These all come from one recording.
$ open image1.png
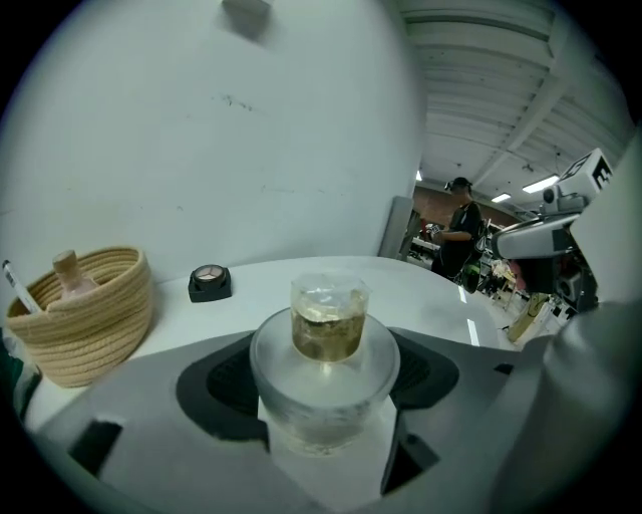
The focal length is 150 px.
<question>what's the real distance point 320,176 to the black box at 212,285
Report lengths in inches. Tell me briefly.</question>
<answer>Approximately 14.8 in.</answer>
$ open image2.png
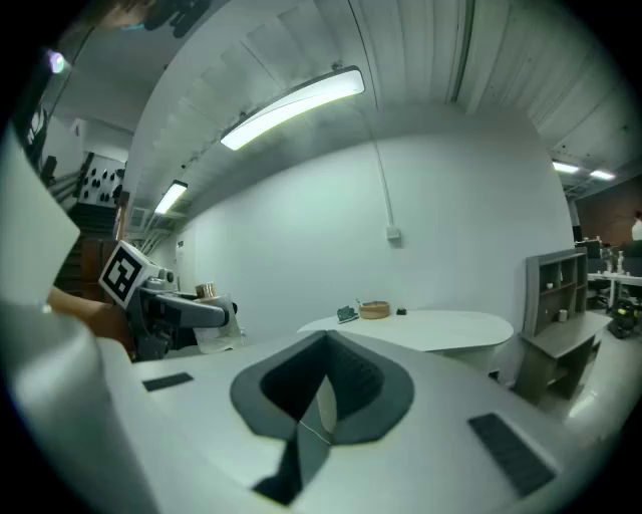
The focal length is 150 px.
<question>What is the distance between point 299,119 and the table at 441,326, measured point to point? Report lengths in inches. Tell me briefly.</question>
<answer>About 82.8 in.</answer>
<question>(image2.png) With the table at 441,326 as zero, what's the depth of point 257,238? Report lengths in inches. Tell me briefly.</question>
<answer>About 36.6 in further away.</answer>
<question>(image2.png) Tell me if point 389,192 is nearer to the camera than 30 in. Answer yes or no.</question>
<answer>No</answer>
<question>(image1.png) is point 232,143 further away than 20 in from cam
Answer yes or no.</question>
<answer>No</answer>
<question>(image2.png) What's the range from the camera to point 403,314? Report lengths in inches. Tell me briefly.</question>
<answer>Approximately 37.2 in.</answer>
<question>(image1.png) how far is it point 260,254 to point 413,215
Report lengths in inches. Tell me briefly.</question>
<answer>Just about 49.2 in.</answer>
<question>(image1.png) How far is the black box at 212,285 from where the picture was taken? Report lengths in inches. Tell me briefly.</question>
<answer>Estimated at 7.7 in.</answer>
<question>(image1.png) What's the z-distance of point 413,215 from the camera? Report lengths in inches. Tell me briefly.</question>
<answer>Somewhere near 44.3 in.</answer>
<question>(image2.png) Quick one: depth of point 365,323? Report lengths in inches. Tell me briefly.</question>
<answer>Looks like 35.8 in.</answer>
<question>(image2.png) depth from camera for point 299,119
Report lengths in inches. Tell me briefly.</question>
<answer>Roughly 49.0 in from the viewpoint.</answer>
